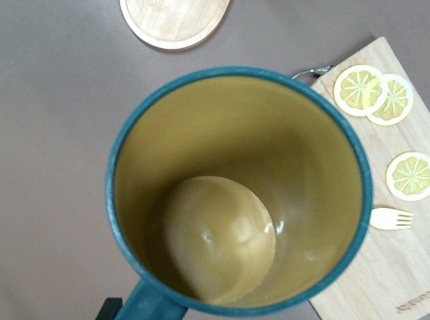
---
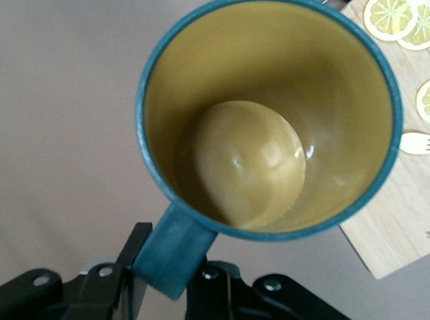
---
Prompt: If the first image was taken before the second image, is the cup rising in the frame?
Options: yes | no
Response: yes

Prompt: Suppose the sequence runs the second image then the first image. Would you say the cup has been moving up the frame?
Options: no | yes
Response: no

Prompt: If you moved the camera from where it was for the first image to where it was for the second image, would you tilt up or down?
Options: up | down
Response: down

